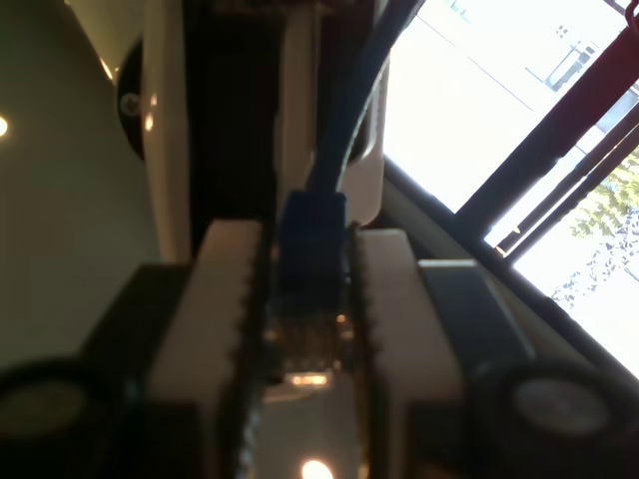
How much deeper does the point at (523, 173) sit in the image than the point at (247, 303)? [cm] -> 265.3
How much deeper does the point at (415, 153) sit in the image than the point at (184, 414)? [cm] -> 283.9
How much deeper does the point at (453, 174) sit in the image than the point at (78, 435)? [cm] -> 281.4
Using depth, how far is the point at (31, 376) from the point at (78, 435)? [cm] -> 1.0
Can you tell how far the point at (31, 376) is from the camera? [cm] -> 6.8
How much distance lies between the point at (453, 174) and the point at (523, 173), point to point? [cm] -> 31.2
How far from the point at (415, 153) is the point at (247, 303)? [cm] -> 289.6
